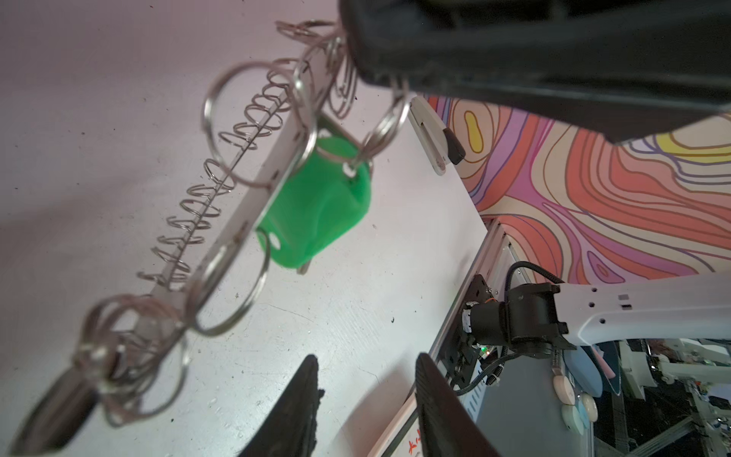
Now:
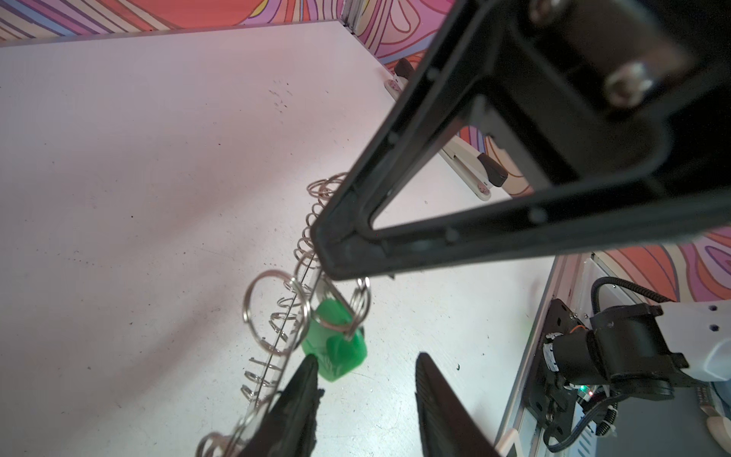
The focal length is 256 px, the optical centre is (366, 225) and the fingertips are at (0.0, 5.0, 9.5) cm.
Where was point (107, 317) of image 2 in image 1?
out of view
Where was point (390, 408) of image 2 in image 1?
[326, 350]
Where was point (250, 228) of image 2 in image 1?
[184, 128]
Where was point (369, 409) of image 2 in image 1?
[304, 349]
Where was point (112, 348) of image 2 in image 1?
out of view
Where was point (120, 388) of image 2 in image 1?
out of view
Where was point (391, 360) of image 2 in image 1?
[333, 306]
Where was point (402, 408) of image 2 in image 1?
[337, 351]
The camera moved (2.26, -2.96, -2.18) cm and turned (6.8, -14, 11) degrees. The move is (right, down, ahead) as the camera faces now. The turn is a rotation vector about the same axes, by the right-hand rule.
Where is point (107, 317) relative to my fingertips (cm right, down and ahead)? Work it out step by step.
Match in image 1: out of view, so can't triangulate
Estimated depth ~ 22.4 cm
Right of the camera ~ -22.8 cm
Down from the camera ~ 7.6 cm
From the fingertips = (right, down, depth) - fingertips = (-22.8, 7.6, 22.4) - (0.0, 5.0, 9.5) = (-22.8, 2.6, 12.9) cm
Between the fingers? no
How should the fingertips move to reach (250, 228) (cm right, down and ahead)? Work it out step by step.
Match in image 1: (184, 128)
Lens distortion: small, but non-square pixels can throw off triangulation
Estimated depth ~ 30.8 cm
Right of the camera = (x - centre x) * depth / focal length = (250 - 366) * 30.8 / 256 = -14.0 cm
Down from the camera = (y - centre y) * depth / focal length = (228 - 225) * 30.8 / 256 = 0.4 cm
From the fingertips = (right, down, depth) - fingertips = (-14.0, 0.4, 30.8) - (0.0, 5.0, 9.5) = (-14.0, -4.6, 21.3) cm
Between the fingers? no
